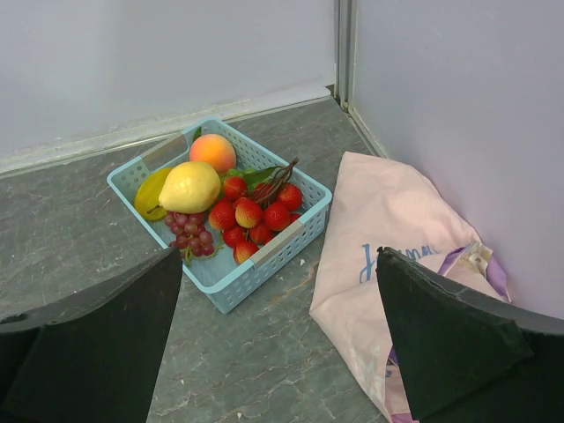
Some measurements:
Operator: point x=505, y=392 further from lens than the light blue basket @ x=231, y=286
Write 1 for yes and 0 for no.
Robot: 0
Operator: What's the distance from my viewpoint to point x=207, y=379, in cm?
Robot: It's roughly 39.9 centimeters from the lens.
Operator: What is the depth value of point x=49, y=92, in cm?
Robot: It's roughly 64.7 centimeters from the lens.
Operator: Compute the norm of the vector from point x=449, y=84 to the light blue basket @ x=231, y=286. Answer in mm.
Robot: Approximately 372 millimeters.
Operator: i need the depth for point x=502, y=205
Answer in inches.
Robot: 15.6 inches.
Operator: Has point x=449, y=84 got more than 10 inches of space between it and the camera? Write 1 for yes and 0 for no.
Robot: 1
